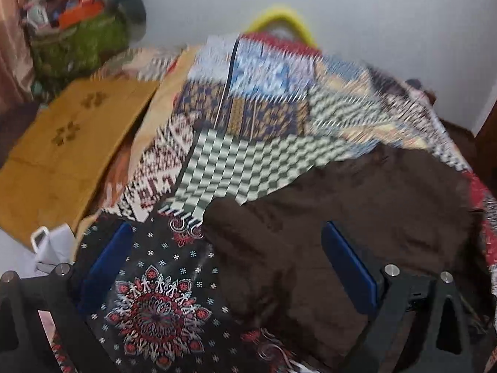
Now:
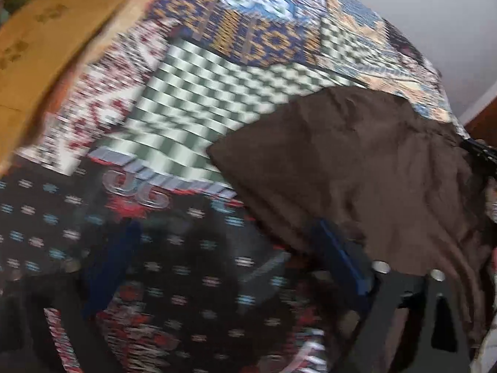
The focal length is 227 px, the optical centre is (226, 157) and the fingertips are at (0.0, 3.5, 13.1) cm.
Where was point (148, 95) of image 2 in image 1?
[186, 171]
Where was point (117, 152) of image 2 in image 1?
[172, 208]
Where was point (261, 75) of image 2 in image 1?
[262, 148]
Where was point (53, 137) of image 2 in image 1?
[127, 200]
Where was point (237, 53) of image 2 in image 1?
[244, 132]
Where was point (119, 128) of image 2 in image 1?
[170, 194]
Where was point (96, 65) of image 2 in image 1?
[149, 152]
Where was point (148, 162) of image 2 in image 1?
[192, 213]
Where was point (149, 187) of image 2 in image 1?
[194, 227]
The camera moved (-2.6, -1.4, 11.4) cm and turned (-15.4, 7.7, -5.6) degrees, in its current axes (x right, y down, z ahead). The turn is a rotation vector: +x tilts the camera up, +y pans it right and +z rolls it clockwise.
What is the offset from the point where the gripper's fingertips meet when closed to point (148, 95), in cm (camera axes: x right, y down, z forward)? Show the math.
Same point in image 1: (186, 171)
Lens distortion: small
Corrected for the turn = (186, 171) rotated by (15.4, -7.7, 5.6) degrees = (154, 103)
Parallax in y = 103 - 95 = 8 px, too small to triangulate
Estimated depth ~ 21.6 cm
Right of the camera ~ -8.0 cm
Down from the camera ~ -6.4 cm
From the fingertips = (right, down, depth) - fingertips = (-8.0, -6.4, 21.6) - (0.0, 3.5, 13.1) = (-8.0, -9.9, 8.5) cm
Between the fingers? no
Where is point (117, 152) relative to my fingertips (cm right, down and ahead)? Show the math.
Same point in image 1: (172, 208)
Lens distortion: too large to triangulate
Estimated depth ~ 14.9 cm
Right of the camera ~ -7.9 cm
Down from the camera ~ -0.4 cm
From the fingertips = (right, down, depth) - fingertips = (-7.9, -0.4, 14.9) - (0.0, 3.5, 13.1) = (-7.9, -3.9, 1.8) cm
Between the fingers? no
